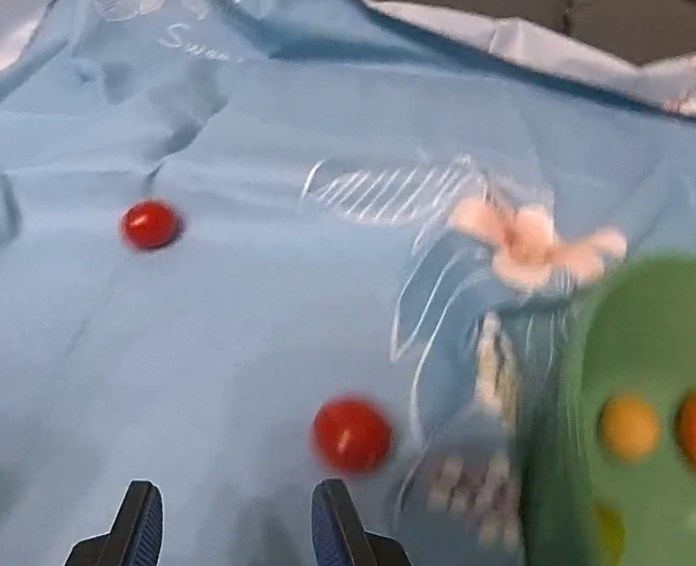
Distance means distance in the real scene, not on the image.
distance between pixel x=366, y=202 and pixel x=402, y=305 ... 2.5 inches
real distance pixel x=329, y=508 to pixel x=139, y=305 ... 6.7 inches
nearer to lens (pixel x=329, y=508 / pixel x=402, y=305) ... pixel x=329, y=508
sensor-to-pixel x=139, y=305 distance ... 9.4 inches
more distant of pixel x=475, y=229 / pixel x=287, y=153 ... pixel x=287, y=153
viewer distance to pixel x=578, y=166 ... 14.7 inches
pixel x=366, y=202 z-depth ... 11.0 inches
